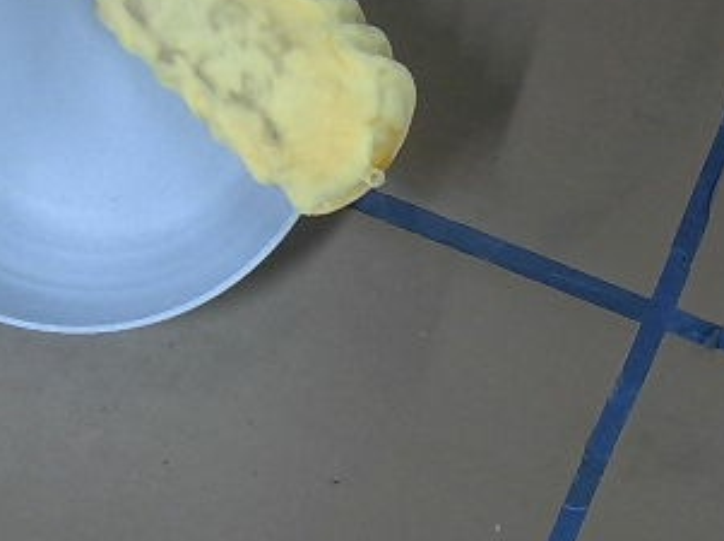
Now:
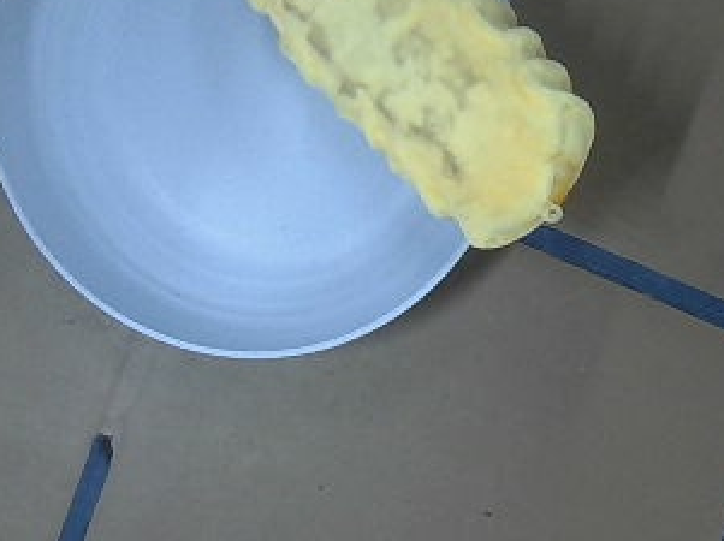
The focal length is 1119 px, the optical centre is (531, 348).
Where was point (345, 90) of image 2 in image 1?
[163, 57]
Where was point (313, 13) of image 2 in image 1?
out of view
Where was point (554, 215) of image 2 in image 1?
[376, 179]
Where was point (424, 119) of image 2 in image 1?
[243, 85]
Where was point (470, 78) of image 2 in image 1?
[286, 43]
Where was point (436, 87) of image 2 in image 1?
[253, 53]
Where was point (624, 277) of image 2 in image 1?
[461, 242]
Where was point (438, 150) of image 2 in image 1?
[259, 116]
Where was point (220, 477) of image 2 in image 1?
[60, 455]
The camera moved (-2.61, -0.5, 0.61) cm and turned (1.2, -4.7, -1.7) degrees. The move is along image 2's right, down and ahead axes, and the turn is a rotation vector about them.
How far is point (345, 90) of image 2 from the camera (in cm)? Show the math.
Same point in image 1: (163, 57)
Lens distortion: small
Without the rotation = (163, 57) rotated by (-1.2, 4.7, 1.7) degrees = (272, 79)
Parallax in x = 272 - 345 = -73 px
Pixels from centre = 272 - 531 = -259 px
Depth = (focal length × move right - pixels from centre × move ahead) / parallax = (1119 × (-2.61) - (-259) × 0.61) / (-73) = (-2920.59 - (-157.99)) / (-73) = -2762.6 / (-73) = 37.8 cm
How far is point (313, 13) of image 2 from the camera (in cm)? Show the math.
Same point in image 1: out of view, so can't triangulate
Depth by eye ≈ 38.1 cm
